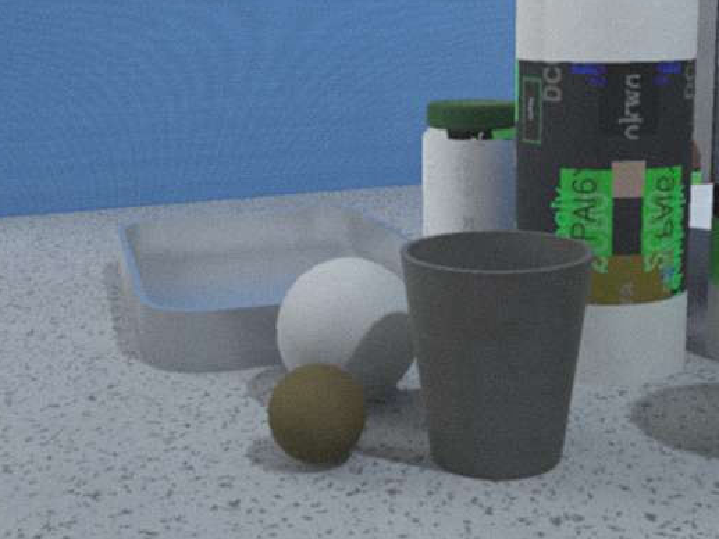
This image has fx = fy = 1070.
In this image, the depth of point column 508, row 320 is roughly 39.1 centimeters.
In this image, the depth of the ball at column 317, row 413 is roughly 41.7 centimeters.
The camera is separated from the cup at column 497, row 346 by 39.5 centimeters.
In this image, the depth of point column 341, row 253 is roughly 79.6 centimeters.
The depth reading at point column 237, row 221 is 80.2 centimeters.
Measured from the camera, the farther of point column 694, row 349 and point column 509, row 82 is point column 509, row 82.
